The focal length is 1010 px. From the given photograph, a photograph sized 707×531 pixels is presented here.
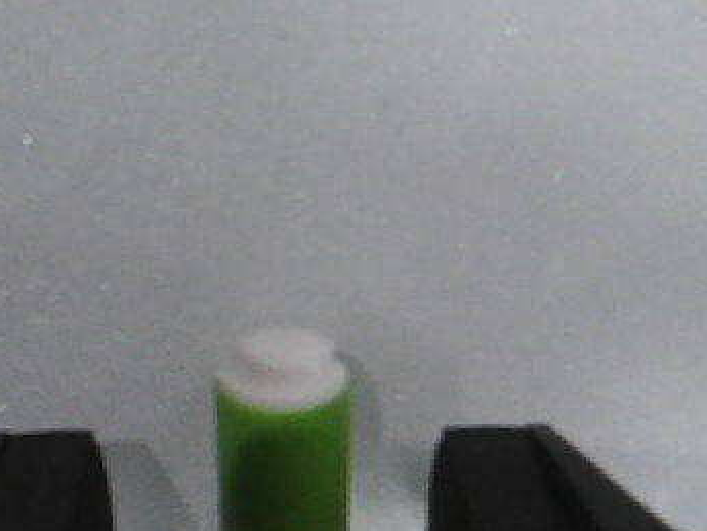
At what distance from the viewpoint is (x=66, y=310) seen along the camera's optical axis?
0.397 feet

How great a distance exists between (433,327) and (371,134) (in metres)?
0.03

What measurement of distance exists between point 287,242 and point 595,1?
0.146 feet

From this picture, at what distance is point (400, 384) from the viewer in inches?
5.00

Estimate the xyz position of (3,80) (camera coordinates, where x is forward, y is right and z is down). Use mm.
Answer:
(114, -41, -21)

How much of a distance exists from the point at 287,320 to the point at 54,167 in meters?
0.03

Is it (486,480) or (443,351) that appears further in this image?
(443,351)

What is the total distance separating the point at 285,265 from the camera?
12.2cm

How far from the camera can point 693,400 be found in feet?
0.43

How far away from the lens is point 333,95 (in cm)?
11.7

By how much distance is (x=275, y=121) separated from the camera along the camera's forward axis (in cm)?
11.8

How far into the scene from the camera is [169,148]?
11.7cm

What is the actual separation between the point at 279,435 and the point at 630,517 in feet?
0.12

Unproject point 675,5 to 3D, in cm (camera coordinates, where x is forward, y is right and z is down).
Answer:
(11.8, 3.6, -2.9)

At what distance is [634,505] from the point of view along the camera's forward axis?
98 mm

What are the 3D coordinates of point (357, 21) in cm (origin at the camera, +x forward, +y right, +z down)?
(11.6, 0.0, -2.8)

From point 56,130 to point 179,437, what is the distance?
0.135 feet

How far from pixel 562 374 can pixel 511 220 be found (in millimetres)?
21

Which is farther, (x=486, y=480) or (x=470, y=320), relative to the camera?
(x=470, y=320)

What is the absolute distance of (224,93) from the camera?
11.6 cm
